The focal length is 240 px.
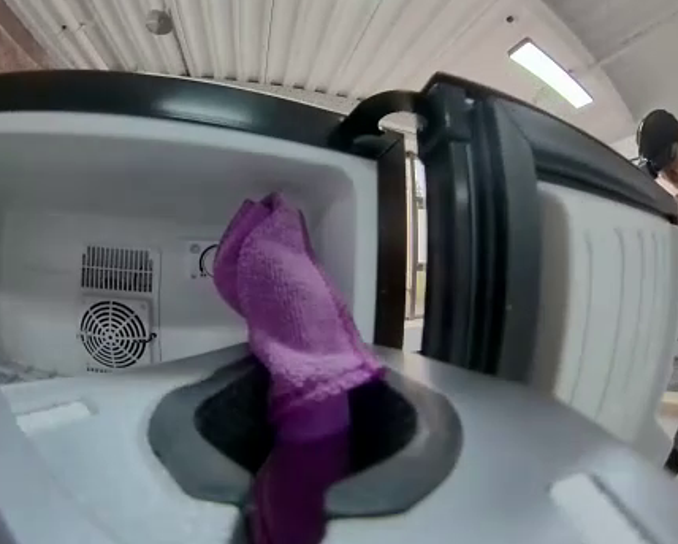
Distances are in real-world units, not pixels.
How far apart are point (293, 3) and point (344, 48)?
1.867 ft

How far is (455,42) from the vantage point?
4.193 feet

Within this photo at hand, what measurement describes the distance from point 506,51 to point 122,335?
2682 millimetres

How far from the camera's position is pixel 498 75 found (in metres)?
1.59

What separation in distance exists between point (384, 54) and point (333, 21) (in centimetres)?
54.3

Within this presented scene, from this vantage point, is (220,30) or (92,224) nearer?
(92,224)

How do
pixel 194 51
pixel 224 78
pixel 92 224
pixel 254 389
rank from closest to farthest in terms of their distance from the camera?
1. pixel 254 389
2. pixel 92 224
3. pixel 194 51
4. pixel 224 78

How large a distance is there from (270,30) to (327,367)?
7.121 feet

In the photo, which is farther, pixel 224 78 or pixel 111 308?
pixel 224 78

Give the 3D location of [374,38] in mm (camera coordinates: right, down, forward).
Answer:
(338, -1752, 1314)

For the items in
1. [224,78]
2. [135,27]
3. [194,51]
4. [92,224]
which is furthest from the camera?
[224,78]

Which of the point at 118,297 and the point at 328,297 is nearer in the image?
the point at 328,297

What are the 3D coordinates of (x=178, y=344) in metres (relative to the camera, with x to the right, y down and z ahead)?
(-0.155, 0.078, 0.207)

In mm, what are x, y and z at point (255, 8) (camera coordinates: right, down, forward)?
(-522, -1767, 962)

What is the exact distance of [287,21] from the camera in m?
1.11

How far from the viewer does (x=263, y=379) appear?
0.09 m

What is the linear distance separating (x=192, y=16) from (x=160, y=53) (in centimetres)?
56.0

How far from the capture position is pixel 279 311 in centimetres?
8.5

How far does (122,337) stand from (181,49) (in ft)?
7.95

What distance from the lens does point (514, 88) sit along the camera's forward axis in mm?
1724

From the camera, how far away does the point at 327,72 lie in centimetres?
170.5

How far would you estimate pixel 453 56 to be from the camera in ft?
4.74

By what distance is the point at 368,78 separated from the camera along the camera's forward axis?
1802 millimetres
